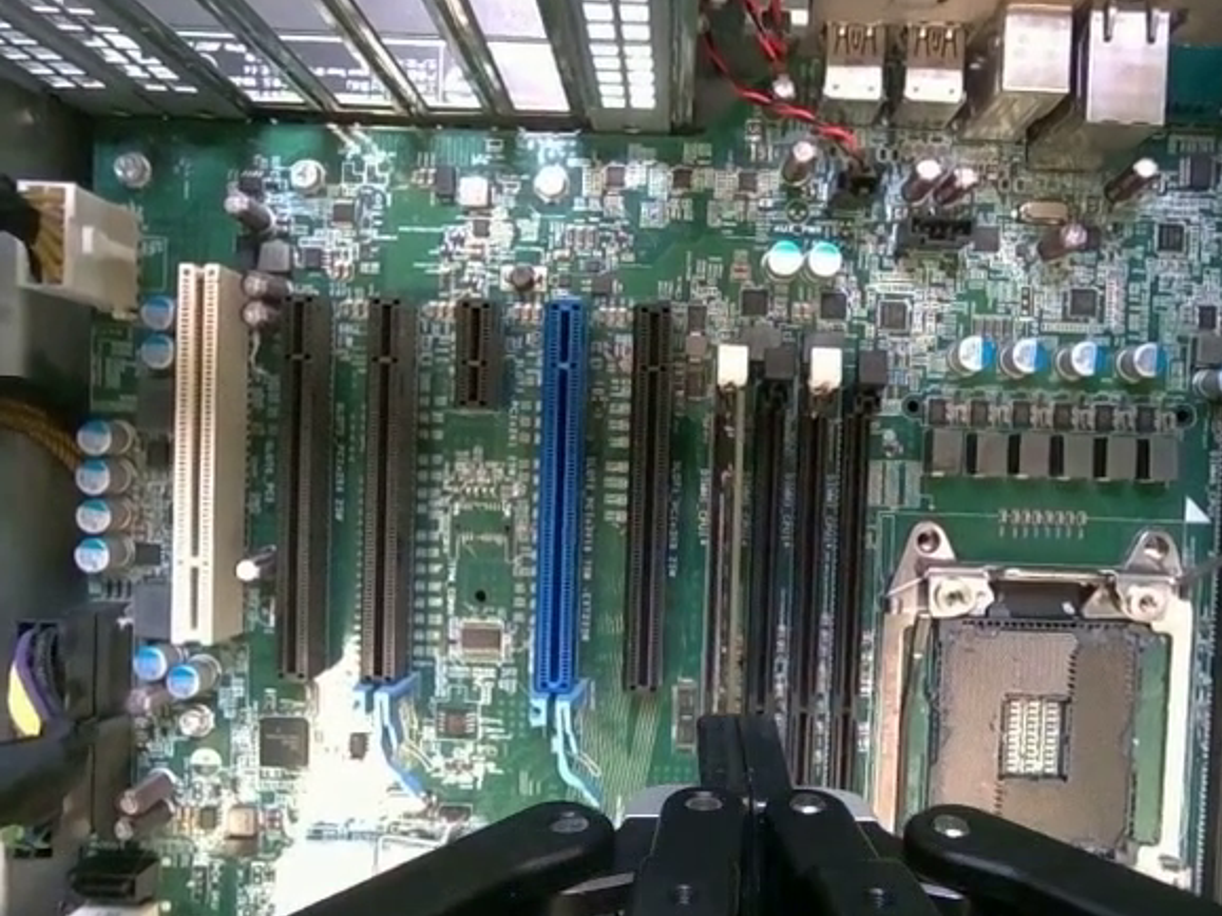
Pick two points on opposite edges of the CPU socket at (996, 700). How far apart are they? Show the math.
True size ≈ 7.8 cm
Endpoints: (874, 696), (1188, 707)
Size in pixels = √((1188 − 874)² + (707 − 696)²) = 314 px
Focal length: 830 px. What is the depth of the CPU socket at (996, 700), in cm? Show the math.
Distance = focal length × true size / size in pixels = 830 × 7.8 / 314 = 20.6 cm
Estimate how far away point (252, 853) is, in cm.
20.2
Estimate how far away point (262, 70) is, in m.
0.174
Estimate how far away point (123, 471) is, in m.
0.197
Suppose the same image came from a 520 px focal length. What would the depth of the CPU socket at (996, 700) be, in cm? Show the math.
Distance = focal length × true size / size in pixels = 520 × 7.8 / 314 = 12.9 cm
